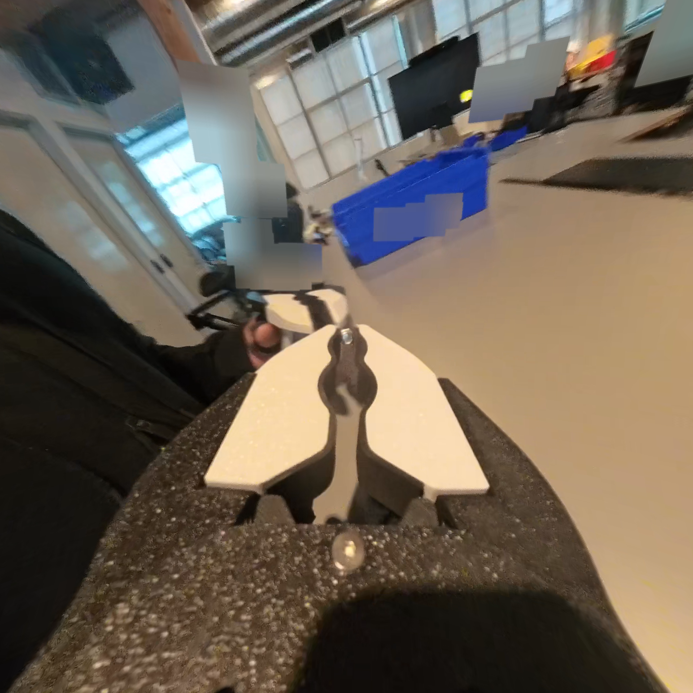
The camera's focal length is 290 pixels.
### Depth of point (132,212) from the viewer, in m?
about 3.068 meters

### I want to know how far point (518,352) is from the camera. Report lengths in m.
about 0.271 meters

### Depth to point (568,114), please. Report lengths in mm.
about 4108 millimeters

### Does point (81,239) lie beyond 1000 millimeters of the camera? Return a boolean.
true

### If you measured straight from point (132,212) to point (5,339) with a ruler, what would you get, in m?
about 3.778 meters

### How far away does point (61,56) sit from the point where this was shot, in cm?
about 275.9 centimeters

